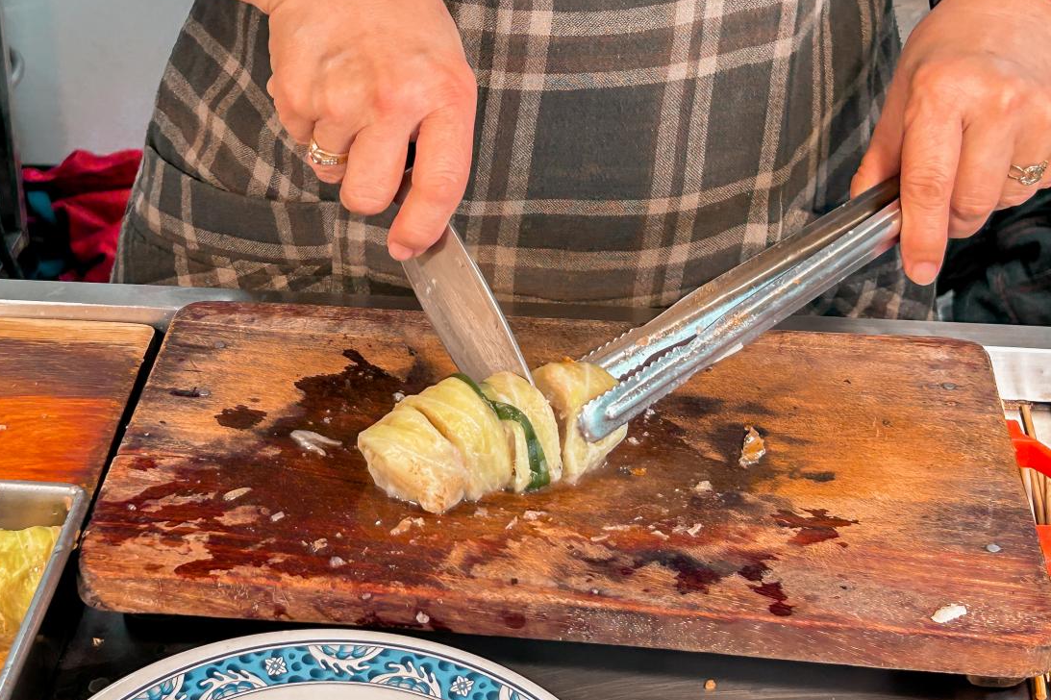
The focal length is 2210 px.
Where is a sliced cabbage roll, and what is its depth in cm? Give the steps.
Location: (487, 437)
Opposite edges: (366, 462), (613, 383)
Span in pixels = sqrt((613 - 366)^2 + (462 - 383)^2) = 259 px
True span: about 11.4 cm
Distance = focal length * true span / span in pixels = 2210 * 11.4 / 259 = 97.3 cm
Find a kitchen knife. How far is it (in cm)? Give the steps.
Location: (463, 311)
Opposite edges: (428, 249), (530, 384)
Span in pixels = sqrt((530 - 428)^2 + (384 - 249)^2) = 169 px
True span: about 7.9 cm
Distance = focal length * true span / span in pixels = 2210 * 7.9 / 169 = 103.3 cm
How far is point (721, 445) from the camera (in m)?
1.022
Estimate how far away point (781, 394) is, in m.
1.058
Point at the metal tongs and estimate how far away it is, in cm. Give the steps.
Location: (739, 306)
Opposite edges: (579, 416), (899, 201)
Span in pixels = sqrt((899 - 579)^2 + (416 - 201)^2) = 386 px
True span: about 17.6 cm
Distance = focal length * true span / span in pixels = 2210 * 17.6 / 386 = 100.8 cm
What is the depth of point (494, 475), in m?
0.978
